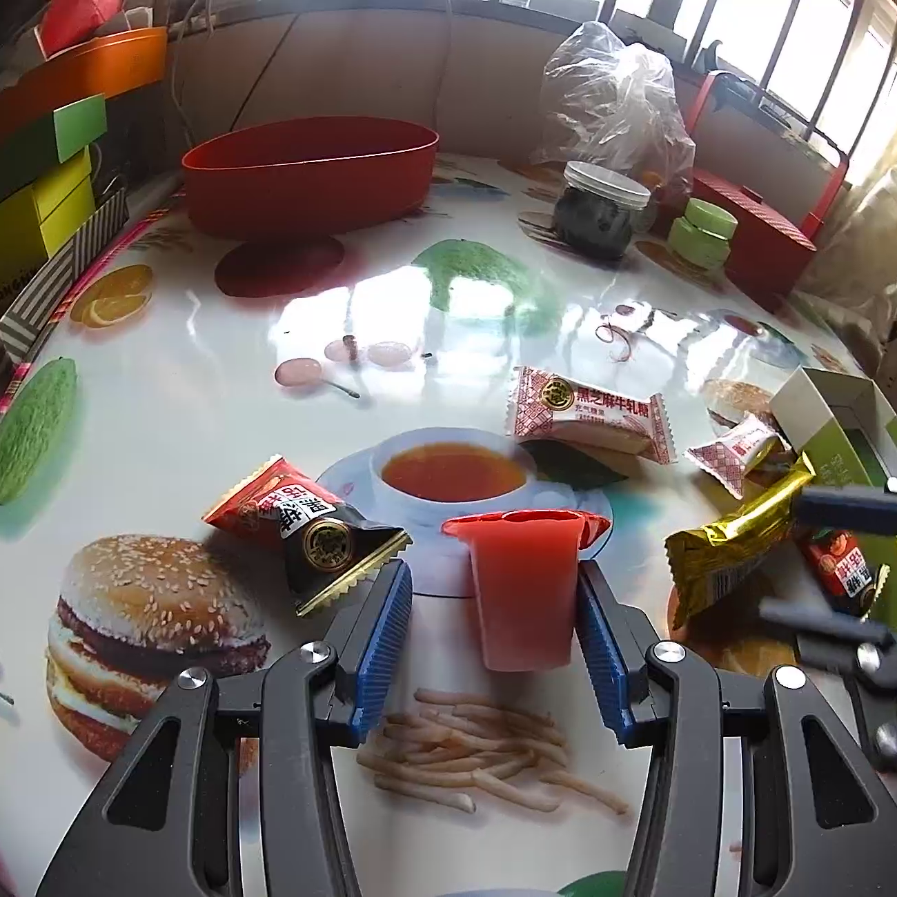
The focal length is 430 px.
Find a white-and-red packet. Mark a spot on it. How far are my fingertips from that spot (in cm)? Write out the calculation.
Where the fingertips would meet: pixel (485, 575), depth ≈ 13.1 cm
White-and-red packet: pixel (590, 415), depth ≈ 16.3 cm
Ahead = object depth − fingertip depth = 16.3 − 13.1 = 3.2 cm
Right of the fingertips ≈ 4.2 cm
Down from the fingertips ≈ -5.4 cm
Distance = √(ahead² + right² + down²) = √(3.2² + 4.2² + (-5.4)²) = 7.6 cm
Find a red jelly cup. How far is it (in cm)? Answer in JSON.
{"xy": [525, 594], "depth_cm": 10.3}
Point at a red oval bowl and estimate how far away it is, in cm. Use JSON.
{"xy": [311, 173], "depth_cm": 19.8}
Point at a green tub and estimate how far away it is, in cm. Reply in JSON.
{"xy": [701, 232], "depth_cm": 30.6}
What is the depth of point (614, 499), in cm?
16.3
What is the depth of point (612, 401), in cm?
16.9
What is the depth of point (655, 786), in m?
0.047
